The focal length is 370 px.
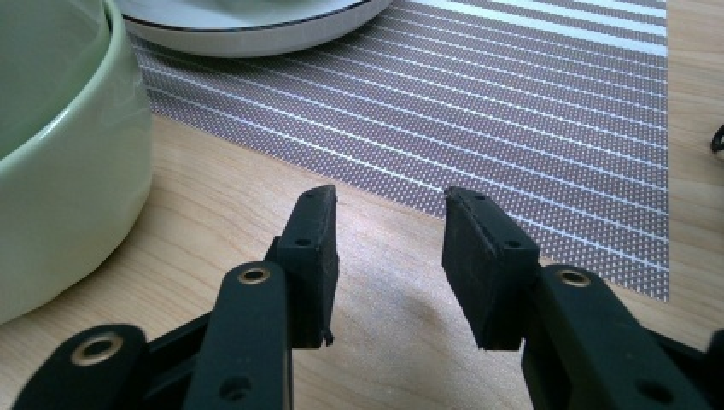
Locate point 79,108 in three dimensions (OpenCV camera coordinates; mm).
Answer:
(-62, -21, 81)

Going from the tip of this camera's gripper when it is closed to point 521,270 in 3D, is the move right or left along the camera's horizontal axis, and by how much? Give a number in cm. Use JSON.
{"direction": "right", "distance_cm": 2.2}

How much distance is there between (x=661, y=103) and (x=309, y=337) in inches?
7.89

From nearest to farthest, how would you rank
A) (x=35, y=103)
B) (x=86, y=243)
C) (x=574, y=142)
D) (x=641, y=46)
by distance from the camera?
(x=35, y=103) → (x=86, y=243) → (x=574, y=142) → (x=641, y=46)

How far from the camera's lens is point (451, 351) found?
11.1 centimetres

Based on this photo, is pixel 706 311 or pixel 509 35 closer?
pixel 706 311

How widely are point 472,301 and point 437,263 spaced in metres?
0.05

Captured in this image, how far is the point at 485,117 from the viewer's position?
0.17m

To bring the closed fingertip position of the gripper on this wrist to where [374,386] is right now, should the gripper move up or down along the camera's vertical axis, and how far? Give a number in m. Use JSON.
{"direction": "down", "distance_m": 0.045}

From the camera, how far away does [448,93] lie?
0.598 feet

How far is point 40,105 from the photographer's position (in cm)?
7.6

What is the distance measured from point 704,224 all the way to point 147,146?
0.20 metres

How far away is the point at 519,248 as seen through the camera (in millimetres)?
69

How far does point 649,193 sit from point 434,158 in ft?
0.28

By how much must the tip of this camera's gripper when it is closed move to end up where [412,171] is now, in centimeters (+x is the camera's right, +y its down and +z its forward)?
(1.2, -2.0, 4.0)

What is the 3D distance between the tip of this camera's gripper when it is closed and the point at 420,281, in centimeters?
2.5

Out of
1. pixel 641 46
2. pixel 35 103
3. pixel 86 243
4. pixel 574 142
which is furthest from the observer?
pixel 641 46

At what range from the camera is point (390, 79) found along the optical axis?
0.19 m

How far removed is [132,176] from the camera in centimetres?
11.2

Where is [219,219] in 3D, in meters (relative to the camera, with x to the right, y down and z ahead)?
(-0.053, 0.005, 0.139)

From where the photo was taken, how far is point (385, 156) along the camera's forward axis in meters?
0.16

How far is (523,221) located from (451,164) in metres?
0.04

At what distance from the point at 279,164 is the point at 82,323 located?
8.6cm

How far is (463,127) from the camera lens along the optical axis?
0.17 m

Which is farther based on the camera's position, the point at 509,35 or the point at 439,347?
the point at 509,35

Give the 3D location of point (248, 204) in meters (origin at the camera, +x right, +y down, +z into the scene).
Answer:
(-0.043, 0.000, 0.144)

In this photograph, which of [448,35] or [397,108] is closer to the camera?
[397,108]
